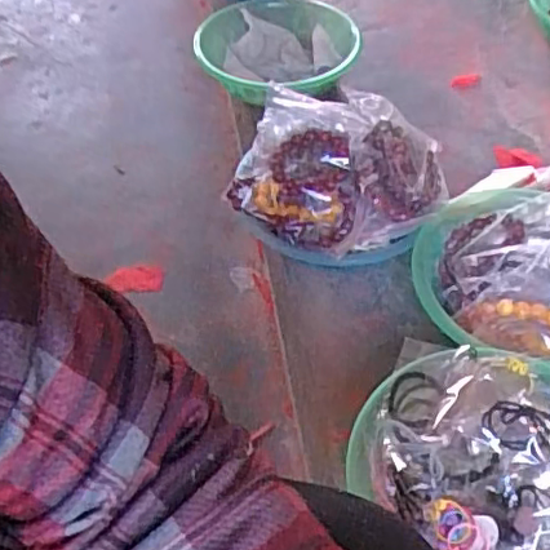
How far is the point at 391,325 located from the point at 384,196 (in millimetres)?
139

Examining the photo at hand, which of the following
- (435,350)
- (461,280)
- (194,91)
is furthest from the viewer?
(194,91)

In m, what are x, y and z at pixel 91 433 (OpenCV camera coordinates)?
(-0.071, 0.061, 0.279)

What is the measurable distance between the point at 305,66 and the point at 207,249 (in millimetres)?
327

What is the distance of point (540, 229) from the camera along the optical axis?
0.75m

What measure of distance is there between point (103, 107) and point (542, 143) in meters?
0.92

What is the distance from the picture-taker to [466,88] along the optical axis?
1.06 metres

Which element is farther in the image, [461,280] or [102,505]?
[461,280]

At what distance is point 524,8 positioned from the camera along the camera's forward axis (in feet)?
3.81

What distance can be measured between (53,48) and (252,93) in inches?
33.01

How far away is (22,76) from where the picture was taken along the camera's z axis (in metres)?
1.57

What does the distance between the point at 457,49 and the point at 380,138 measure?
426 millimetres

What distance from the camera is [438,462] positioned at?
57.8 cm

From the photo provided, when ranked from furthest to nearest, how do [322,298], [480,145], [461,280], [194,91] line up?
[194,91] → [480,145] → [322,298] → [461,280]

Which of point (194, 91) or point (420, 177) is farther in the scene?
point (194, 91)

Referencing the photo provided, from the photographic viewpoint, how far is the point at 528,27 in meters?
1.11

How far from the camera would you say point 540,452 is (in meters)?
0.56

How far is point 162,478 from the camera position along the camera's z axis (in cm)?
30.0

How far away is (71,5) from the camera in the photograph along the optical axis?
5.825 ft

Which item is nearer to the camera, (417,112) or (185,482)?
(185,482)

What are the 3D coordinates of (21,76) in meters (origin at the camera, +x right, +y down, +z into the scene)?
(-0.544, -0.427, 1.576)

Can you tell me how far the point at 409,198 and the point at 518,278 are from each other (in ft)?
0.47

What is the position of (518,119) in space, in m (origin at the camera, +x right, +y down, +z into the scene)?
(0.347, -0.222, 1.007)
